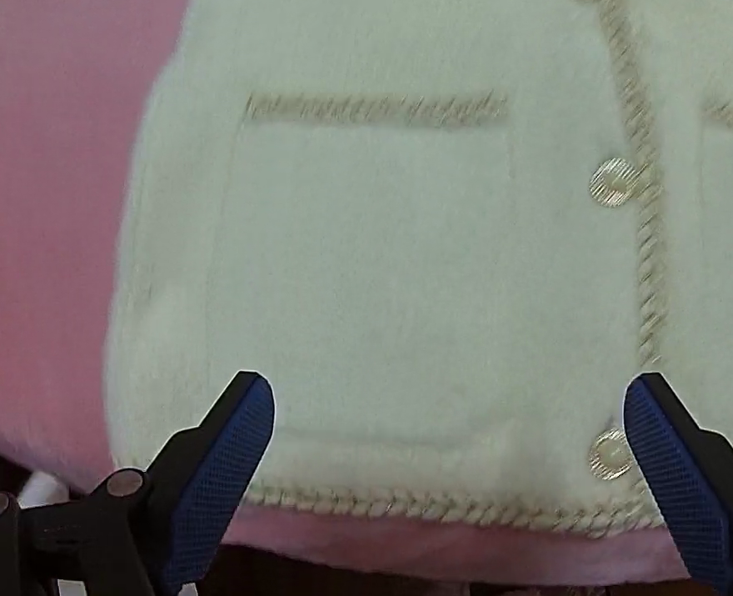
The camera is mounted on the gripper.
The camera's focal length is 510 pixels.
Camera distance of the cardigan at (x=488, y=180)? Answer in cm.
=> The camera is 26.9 cm from the cardigan at (x=488, y=180).
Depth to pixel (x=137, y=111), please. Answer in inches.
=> About 13.1 in from the camera.
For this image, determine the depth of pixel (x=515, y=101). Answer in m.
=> Around 0.269 m.
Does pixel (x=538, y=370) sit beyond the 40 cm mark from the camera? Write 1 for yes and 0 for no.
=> 0
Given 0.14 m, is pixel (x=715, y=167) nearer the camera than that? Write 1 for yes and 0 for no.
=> 0
